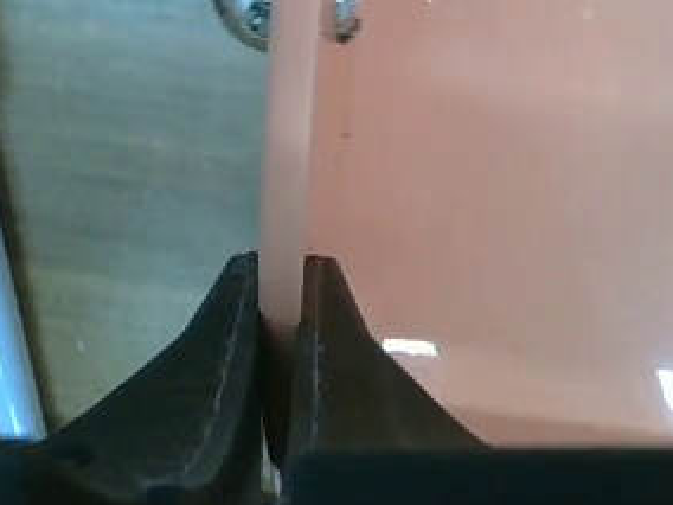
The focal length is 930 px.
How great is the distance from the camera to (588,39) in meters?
0.170

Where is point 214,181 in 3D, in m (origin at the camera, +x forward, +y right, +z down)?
(0.188, -0.025, -0.015)

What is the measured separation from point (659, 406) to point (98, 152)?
12.4 centimetres

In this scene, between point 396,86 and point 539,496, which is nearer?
point 539,496

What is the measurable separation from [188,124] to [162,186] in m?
0.014

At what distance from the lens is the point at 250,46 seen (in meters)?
0.175

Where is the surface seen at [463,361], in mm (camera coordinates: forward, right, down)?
(191, 25, 21)

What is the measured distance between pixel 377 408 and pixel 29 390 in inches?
5.16

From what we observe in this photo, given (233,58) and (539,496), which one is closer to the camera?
(539,496)

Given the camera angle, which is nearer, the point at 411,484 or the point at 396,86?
the point at 411,484

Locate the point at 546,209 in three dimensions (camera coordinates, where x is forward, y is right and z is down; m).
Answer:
(0.180, 0.040, -0.008)

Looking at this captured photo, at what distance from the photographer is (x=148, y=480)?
0.068 metres

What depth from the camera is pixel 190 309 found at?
0.645 feet

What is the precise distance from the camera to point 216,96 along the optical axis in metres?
0.183

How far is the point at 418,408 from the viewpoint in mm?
89

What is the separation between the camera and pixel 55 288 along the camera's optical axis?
0.198m

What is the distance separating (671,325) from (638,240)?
0.019 metres

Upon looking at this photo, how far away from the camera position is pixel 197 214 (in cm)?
19.0

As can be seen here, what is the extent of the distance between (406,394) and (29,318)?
0.424 feet

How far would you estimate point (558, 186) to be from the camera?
179 millimetres

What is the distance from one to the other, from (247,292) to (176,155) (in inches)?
2.70
